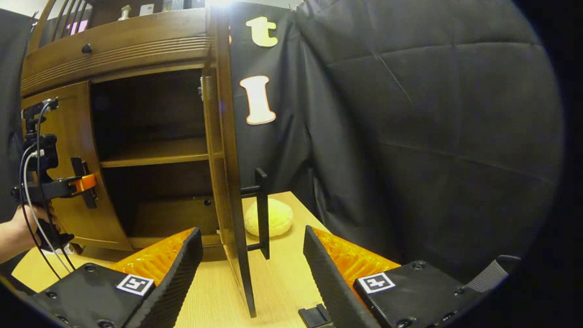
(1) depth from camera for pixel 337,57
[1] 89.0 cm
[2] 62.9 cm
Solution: [1] 89.0 cm
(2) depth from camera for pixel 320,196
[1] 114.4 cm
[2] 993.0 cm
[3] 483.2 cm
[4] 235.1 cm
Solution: [1] 114.4 cm
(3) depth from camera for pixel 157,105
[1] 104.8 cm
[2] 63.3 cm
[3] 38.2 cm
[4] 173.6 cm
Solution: [2] 63.3 cm
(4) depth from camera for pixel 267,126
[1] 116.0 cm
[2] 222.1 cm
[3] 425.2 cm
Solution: [1] 116.0 cm
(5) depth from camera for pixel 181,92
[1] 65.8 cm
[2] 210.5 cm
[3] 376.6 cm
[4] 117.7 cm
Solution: [1] 65.8 cm
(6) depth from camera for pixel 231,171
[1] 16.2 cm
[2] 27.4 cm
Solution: [1] 16.2 cm
